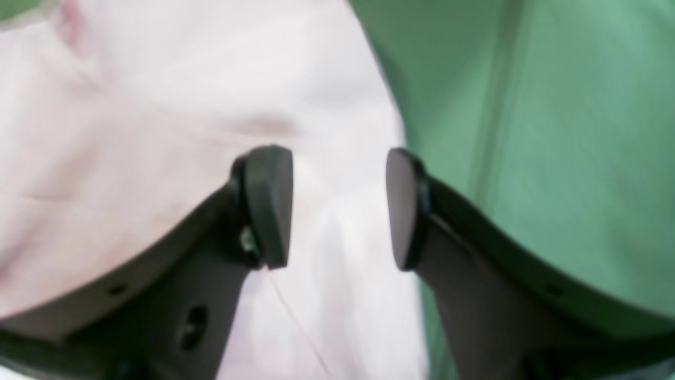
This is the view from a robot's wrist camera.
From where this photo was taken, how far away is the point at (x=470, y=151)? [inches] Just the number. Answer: 7.2
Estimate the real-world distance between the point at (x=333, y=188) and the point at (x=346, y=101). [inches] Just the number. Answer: 2.2
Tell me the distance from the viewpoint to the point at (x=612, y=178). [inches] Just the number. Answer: 7.0
